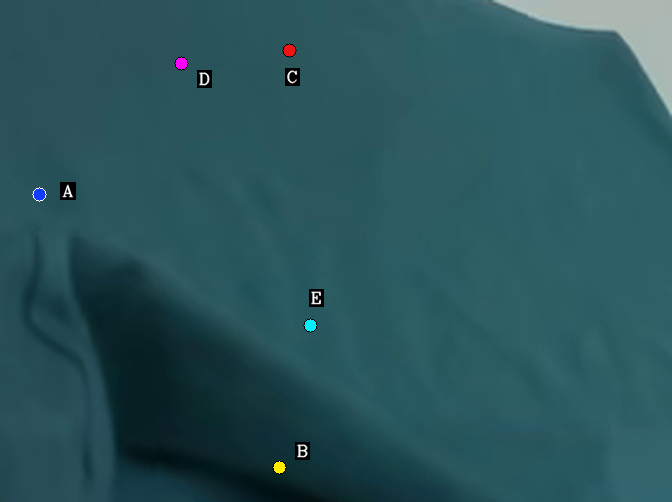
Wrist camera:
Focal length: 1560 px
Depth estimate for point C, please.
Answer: roughly 497 mm
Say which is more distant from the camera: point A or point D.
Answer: point D
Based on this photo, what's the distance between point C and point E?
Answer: roughly 133 mm
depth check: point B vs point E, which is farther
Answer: point E
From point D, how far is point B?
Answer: roughly 153 mm
